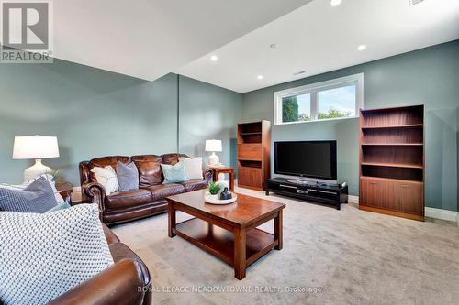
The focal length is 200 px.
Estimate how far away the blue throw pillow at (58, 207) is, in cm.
123.6
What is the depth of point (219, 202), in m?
2.17
